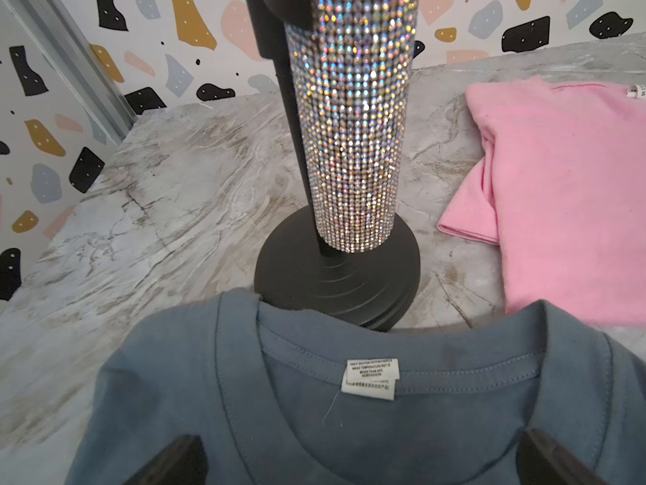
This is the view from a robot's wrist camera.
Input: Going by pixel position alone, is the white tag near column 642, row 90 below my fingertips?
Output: no
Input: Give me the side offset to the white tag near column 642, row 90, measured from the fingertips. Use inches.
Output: right: 9.4 in
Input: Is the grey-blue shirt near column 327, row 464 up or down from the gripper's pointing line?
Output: down
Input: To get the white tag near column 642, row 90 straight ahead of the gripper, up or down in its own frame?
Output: up
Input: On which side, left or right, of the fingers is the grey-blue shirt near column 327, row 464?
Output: left
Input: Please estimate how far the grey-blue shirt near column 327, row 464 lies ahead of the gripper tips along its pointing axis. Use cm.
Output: 2.5 cm
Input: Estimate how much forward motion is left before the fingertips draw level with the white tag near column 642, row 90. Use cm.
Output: 24.4 cm
